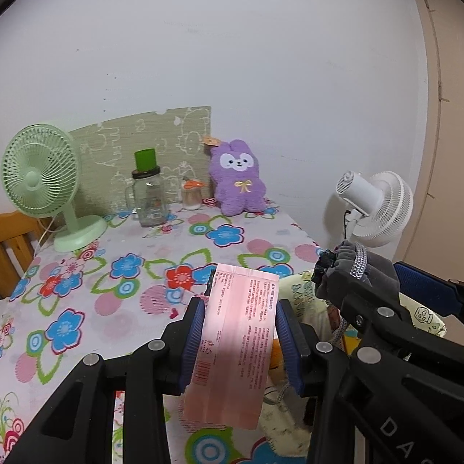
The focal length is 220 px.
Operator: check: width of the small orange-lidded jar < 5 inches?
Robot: yes
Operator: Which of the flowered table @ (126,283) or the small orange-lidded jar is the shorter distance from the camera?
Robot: the flowered table
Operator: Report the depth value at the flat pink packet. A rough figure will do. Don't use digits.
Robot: four inches
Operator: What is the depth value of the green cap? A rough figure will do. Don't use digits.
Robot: eighteen inches
